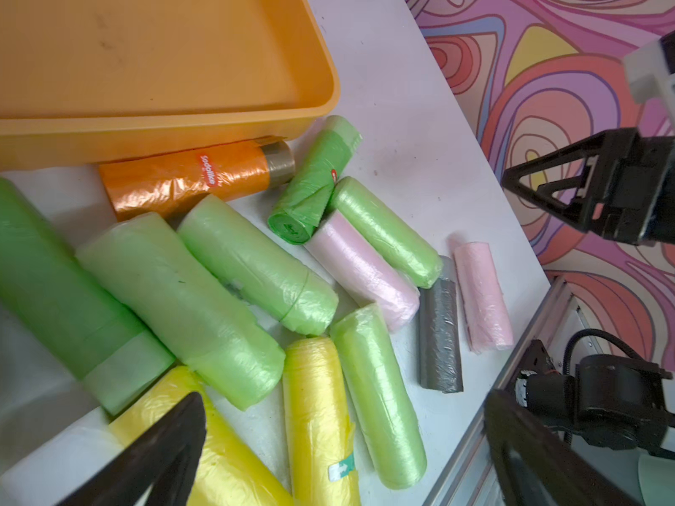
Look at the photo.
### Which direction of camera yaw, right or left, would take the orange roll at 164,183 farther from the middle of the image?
Right.

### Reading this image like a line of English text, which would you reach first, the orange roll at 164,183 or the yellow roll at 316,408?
The orange roll.

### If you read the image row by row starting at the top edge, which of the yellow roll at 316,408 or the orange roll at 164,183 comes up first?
The orange roll.

